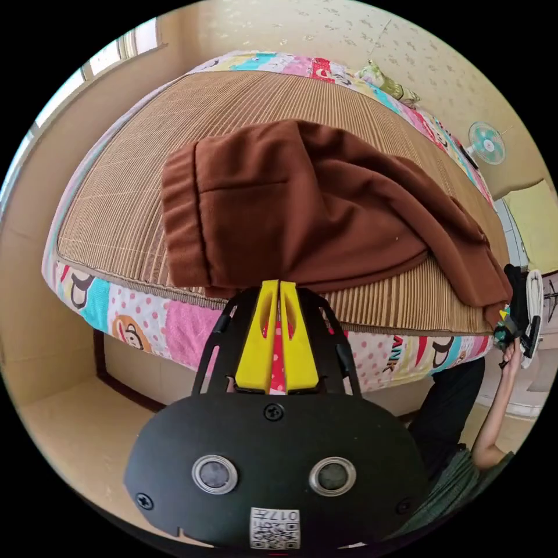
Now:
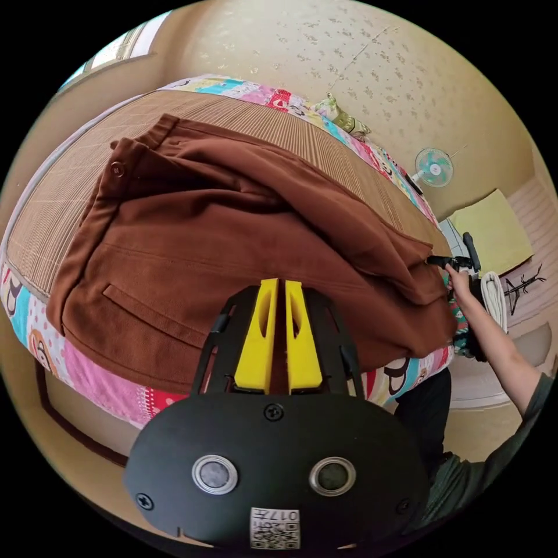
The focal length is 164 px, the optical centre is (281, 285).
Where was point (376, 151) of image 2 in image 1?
[429, 120]
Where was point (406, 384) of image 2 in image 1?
[446, 361]
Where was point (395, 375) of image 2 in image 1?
[440, 351]
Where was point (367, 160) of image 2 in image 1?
[422, 130]
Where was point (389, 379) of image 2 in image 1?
[435, 353]
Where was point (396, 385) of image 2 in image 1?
[439, 359]
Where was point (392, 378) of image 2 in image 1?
[437, 352]
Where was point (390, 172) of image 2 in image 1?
[445, 144]
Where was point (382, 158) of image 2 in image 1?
[435, 127]
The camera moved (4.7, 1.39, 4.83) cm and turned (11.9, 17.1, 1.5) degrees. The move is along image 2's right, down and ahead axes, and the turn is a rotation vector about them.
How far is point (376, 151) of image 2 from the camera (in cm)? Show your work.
Same point in image 1: (429, 120)
Lens distortion: too large to triangulate
Depth by eye ~ 98.0 cm
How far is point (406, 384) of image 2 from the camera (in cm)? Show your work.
Same point in image 1: (446, 361)
Lens distortion: too large to triangulate
Depth by eye ~ 24.7 cm
